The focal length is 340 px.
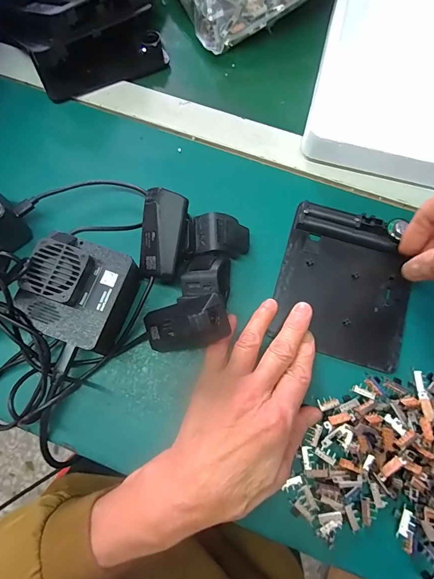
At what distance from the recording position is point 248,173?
334 mm

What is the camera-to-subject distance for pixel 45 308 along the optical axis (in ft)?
0.808

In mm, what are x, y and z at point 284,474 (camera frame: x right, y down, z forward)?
(45, 122, 227)

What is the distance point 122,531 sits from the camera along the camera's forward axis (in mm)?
220

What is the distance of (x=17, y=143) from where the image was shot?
1.091ft

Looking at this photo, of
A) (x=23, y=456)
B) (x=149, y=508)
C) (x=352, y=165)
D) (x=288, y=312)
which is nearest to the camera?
(x=149, y=508)

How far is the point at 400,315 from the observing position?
11.41 inches

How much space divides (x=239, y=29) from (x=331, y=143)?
17.3 centimetres

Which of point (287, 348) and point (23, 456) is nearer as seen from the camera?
point (287, 348)

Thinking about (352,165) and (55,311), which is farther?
(352,165)

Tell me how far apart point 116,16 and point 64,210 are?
22.1 centimetres

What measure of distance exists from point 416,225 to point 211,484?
23.8 cm

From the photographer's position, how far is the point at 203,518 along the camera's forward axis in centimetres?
21.4

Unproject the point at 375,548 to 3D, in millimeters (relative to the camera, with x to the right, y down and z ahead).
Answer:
(112, 183, 246)

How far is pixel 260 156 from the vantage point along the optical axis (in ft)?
1.092

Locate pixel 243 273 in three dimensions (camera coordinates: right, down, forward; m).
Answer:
(0.023, -0.015, 0.301)

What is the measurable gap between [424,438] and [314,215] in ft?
0.631

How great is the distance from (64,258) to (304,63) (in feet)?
1.065

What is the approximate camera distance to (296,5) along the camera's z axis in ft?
1.196

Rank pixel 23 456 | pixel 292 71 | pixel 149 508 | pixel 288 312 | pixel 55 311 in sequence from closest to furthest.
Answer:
pixel 149 508 < pixel 55 311 < pixel 288 312 < pixel 292 71 < pixel 23 456

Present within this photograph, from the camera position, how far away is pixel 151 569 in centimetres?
29.1

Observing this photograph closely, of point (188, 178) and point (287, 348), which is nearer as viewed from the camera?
point (287, 348)

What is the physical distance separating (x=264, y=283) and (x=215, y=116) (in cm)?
18.5
